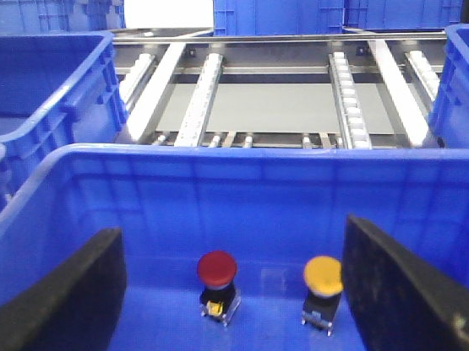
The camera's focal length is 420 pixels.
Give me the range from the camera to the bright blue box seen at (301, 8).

134.6 cm.

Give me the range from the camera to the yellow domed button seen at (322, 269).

38.6 cm.

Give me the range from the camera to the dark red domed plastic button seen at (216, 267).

40.1 cm.

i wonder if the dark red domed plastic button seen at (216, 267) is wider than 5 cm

Nope.

